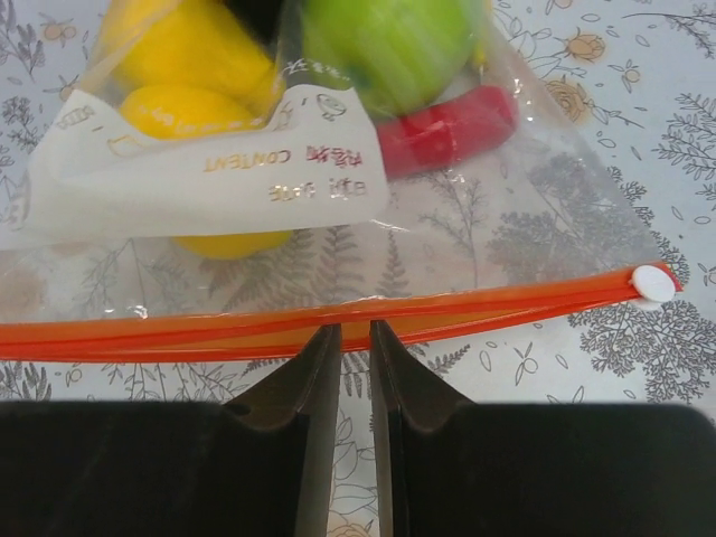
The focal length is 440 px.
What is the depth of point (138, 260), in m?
0.232
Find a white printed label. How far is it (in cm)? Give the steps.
Location: (105, 181)
Endpoints: (29, 170), (378, 147)
Span in the image = √((378 − 29)² + (170 − 147)²) = 350 px
Physical span ≈ 9.7 cm
Depth = focal length × physical span / span in the image = 440 × 9.7 / 350 = 12.2 cm
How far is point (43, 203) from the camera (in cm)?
11.9
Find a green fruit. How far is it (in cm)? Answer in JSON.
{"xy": [401, 49], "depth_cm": 17.8}
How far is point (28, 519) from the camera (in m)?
0.029
